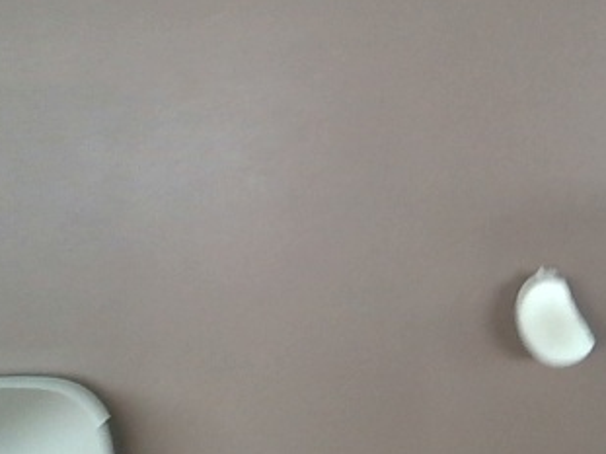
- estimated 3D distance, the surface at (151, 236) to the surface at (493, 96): 27.1 cm.
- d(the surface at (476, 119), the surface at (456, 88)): 2.7 cm.
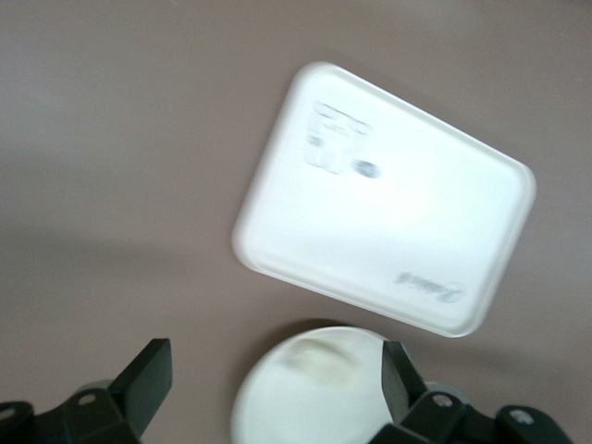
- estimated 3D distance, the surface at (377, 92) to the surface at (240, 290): 25.2 cm.
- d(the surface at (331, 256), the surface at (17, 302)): 30.0 cm.
